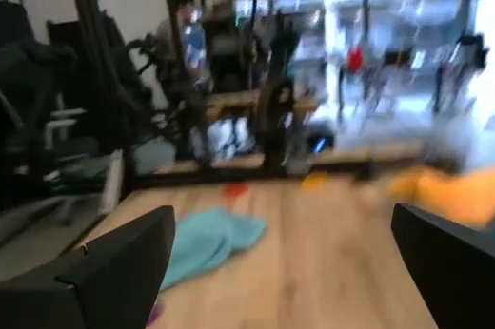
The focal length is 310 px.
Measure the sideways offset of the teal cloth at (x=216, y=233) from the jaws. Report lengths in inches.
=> Best guess: 3.2 inches left.
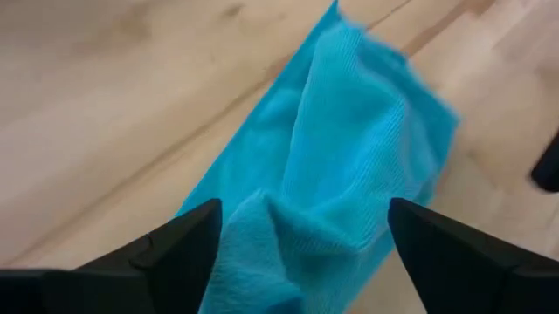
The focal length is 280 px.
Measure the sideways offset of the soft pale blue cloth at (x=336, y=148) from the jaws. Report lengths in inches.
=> Best guess: 0.8 inches right.
